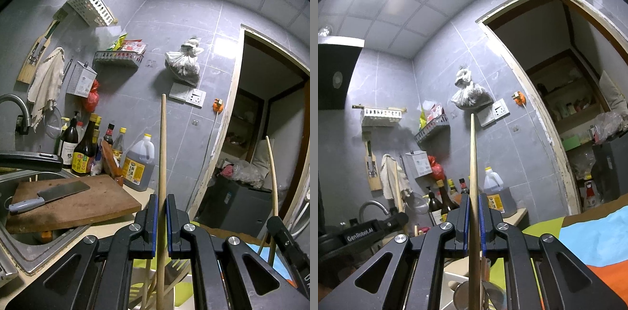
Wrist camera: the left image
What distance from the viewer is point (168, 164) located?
0.71m

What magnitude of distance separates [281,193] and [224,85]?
1.04m

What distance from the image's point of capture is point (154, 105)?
702 millimetres

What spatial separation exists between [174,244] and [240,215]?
1.23m

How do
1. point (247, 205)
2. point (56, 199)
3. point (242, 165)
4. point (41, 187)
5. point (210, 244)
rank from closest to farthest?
point (210, 244)
point (56, 199)
point (41, 187)
point (247, 205)
point (242, 165)

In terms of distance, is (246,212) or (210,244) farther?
(246,212)

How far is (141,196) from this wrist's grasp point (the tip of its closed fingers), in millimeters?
486

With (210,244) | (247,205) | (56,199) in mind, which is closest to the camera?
(210,244)

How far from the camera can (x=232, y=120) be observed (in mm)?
1836

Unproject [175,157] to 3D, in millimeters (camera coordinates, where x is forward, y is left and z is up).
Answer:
(698, -98, -12)

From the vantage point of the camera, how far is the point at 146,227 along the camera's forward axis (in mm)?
80

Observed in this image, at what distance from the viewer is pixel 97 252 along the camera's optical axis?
0.06 m

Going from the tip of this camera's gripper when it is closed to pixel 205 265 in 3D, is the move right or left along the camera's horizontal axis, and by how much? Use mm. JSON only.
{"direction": "right", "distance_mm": 17}

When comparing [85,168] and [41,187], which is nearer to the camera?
[41,187]

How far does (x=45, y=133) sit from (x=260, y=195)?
1515mm

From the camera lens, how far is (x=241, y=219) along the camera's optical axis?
0.98 m

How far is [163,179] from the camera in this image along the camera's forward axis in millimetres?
133

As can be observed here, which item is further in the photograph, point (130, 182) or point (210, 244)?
point (130, 182)

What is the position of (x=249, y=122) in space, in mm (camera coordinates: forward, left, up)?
(1737, -1336, 483)

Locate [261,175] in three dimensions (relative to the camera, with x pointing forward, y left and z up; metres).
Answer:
(1.064, -0.965, -0.178)

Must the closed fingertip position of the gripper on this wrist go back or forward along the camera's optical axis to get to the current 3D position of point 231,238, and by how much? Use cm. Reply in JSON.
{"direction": "back", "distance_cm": 6.6}

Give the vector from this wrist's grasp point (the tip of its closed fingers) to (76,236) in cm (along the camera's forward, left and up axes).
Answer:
(11.7, 17.6, -13.2)

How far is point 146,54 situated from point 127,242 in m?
0.88

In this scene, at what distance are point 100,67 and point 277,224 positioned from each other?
3.181ft

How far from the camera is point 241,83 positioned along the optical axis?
1658mm

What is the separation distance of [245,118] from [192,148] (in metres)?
1.62

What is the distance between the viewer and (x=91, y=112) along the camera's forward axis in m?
0.73
